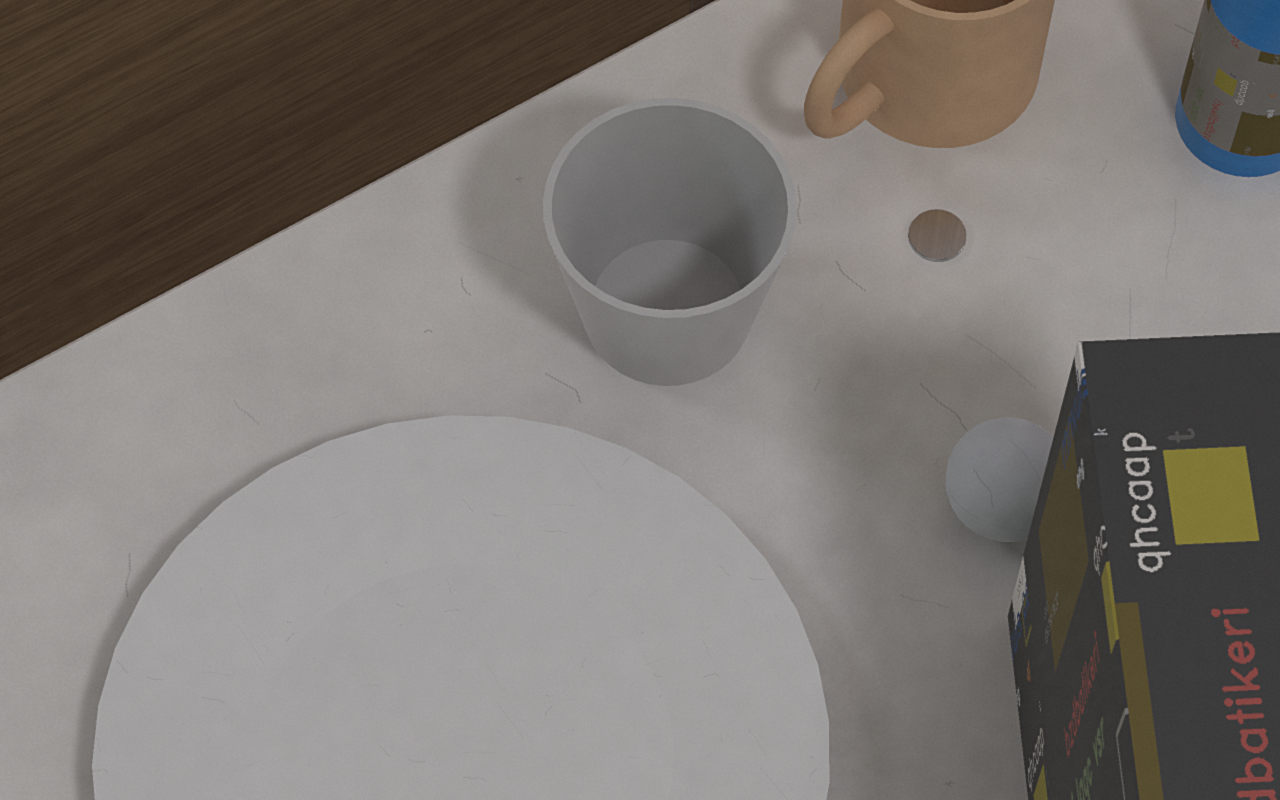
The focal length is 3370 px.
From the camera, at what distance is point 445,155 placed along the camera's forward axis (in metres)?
1.240

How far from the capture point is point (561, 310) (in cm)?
121.1

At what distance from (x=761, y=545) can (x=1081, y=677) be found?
0.638ft

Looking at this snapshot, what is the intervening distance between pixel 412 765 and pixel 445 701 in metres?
0.025

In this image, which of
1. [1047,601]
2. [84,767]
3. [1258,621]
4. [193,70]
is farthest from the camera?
[193,70]

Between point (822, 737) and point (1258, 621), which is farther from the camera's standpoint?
point (822, 737)

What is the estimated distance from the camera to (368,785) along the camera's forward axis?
44.27 inches

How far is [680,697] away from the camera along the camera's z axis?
1.137 meters

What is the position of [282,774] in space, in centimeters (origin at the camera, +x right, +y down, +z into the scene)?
(-11.9, 12.5, 112.6)

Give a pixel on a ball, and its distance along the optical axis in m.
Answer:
[998, 477], 1.136 m

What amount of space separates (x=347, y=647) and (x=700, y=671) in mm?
120

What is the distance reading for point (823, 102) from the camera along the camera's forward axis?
1184mm

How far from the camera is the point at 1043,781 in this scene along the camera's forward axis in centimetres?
108.8

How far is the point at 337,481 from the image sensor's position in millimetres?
1165

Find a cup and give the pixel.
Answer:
[669, 234]

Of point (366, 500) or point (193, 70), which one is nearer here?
point (366, 500)

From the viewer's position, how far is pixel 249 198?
1908mm

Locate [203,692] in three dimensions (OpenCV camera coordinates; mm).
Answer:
(-147, 98, 1133)

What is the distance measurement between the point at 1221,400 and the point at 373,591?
0.327 meters
